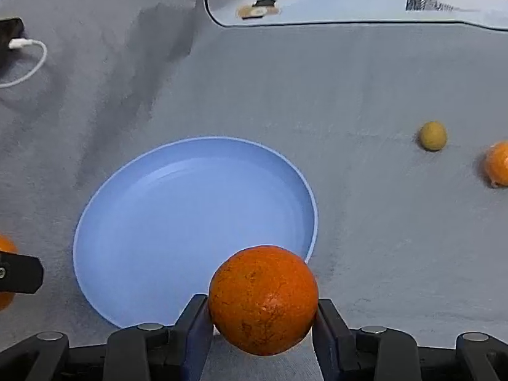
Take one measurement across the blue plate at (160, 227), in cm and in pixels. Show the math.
Real size ≈ 20.0 cm
Edges: (76, 277), (299, 172)
Size in pixels = √((299 - 76)² + (277 - 172)²) = 246 px
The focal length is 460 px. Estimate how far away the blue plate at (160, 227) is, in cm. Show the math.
Distance from the camera = focal length · real size / size in pixels = 460 · 20.0 / 246 = 37.4 cm
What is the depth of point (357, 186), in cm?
40.1
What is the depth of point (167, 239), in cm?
37.7
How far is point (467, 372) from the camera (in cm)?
7.8
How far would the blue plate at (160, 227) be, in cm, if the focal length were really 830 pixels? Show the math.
Distance from the camera = focal length · real size / size in pixels = 830 · 20.0 / 246 = 67.5 cm
